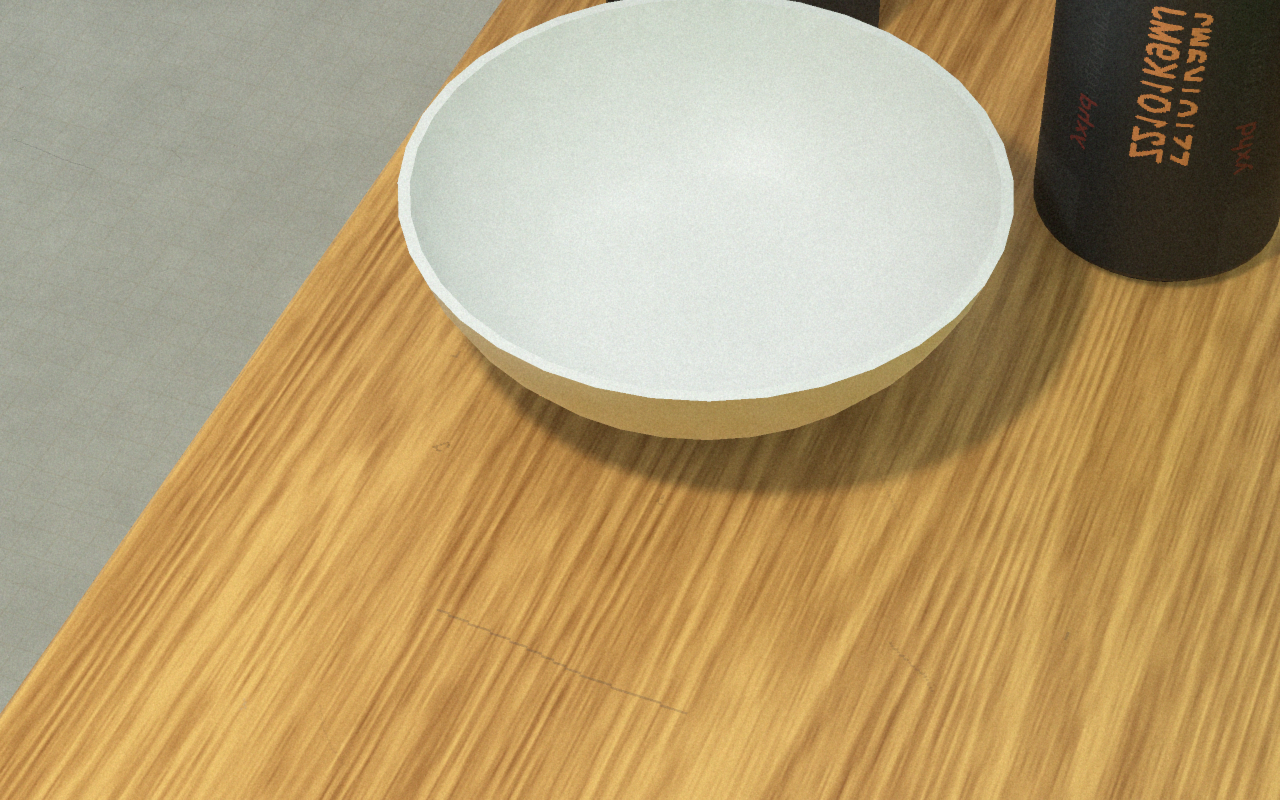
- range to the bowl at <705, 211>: 0.722 m
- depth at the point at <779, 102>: 0.722 m
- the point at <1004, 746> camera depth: 0.603 m
